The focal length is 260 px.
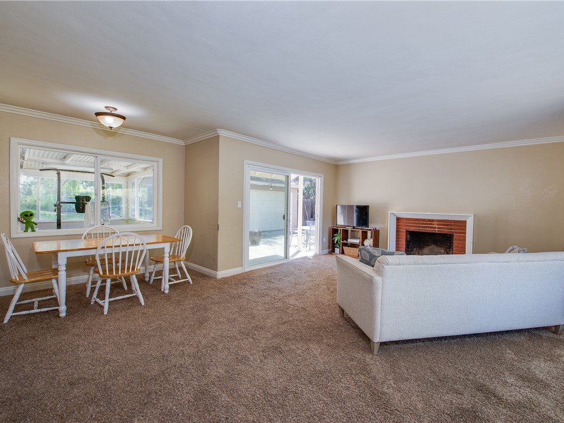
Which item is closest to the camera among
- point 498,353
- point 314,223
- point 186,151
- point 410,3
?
point 410,3

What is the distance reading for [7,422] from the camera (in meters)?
1.50

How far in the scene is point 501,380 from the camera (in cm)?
181

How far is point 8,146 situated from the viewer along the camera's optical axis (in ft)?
11.3

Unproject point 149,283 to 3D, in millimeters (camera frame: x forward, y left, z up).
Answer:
(4039, 2046, -1115)

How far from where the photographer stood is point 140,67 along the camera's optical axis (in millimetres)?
2321

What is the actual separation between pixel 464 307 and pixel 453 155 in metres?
3.91

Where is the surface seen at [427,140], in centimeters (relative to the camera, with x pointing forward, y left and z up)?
(451, -260, 127)

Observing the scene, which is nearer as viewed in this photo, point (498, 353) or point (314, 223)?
point (498, 353)

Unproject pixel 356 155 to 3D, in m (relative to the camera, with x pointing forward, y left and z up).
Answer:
(5.91, -1.74, 1.31)

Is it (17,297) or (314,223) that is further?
(314,223)

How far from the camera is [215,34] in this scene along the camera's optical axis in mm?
1830

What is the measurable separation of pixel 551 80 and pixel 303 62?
2.33 metres

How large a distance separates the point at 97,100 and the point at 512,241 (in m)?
6.65

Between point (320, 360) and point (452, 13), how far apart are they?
101 inches

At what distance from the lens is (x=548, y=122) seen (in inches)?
135

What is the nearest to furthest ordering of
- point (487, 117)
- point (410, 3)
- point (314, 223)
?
point (410, 3), point (487, 117), point (314, 223)

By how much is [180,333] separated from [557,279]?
3576 millimetres

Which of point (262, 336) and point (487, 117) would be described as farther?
point (487, 117)

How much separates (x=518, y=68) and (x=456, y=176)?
3.28 meters

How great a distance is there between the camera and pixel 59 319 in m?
2.77

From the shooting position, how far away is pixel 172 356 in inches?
83.2

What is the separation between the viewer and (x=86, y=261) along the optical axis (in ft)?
13.1
